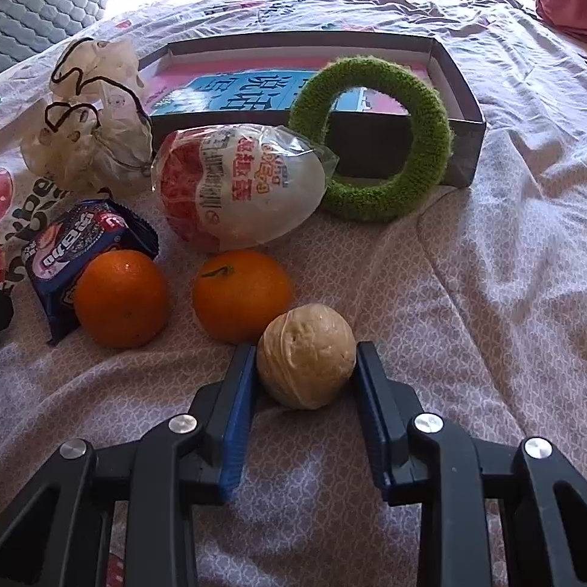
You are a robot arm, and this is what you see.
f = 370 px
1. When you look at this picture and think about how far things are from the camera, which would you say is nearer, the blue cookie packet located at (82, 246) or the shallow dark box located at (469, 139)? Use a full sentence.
The blue cookie packet located at (82, 246) and the shallow dark box located at (469, 139) differ in depth, and the closer of them is the blue cookie packet.
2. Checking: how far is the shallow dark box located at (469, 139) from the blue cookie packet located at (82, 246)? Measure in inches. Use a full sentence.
The segment joining the shallow dark box located at (469, 139) and the blue cookie packet located at (82, 246) has a length of 7.5 inches.
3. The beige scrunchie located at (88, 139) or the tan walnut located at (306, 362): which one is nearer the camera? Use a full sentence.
Out of the beige scrunchie located at (88, 139) and the tan walnut located at (306, 362), closest to the camera is the tan walnut.
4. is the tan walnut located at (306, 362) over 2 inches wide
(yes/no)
no
